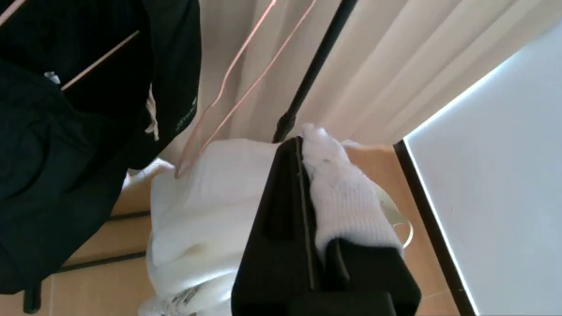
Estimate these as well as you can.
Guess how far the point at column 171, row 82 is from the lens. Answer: It's 0.580m away.
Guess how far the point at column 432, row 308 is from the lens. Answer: It's 1.442m away.
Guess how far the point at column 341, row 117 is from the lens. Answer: It's 1.335m away.
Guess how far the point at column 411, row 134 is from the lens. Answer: It's 1.672m away.
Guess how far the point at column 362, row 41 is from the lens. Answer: It's 0.919m away.
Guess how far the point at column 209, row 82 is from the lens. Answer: It's 0.924m away.
